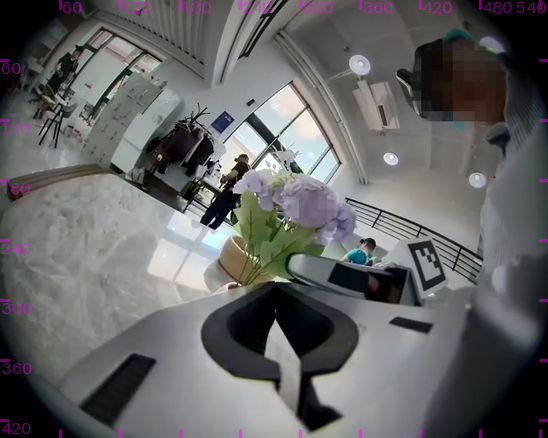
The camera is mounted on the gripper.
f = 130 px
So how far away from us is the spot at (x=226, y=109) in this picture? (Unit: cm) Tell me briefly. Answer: 225cm or so.
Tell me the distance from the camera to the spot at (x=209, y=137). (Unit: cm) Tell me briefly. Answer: 221cm or so.
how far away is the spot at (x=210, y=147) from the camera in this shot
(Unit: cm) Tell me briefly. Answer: Close to 225cm.
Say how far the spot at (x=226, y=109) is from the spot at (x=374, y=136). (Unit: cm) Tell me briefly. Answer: Looks like 514cm.
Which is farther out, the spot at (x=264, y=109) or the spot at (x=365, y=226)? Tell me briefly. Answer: the spot at (x=365, y=226)
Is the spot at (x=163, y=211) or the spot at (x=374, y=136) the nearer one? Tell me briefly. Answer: the spot at (x=163, y=211)
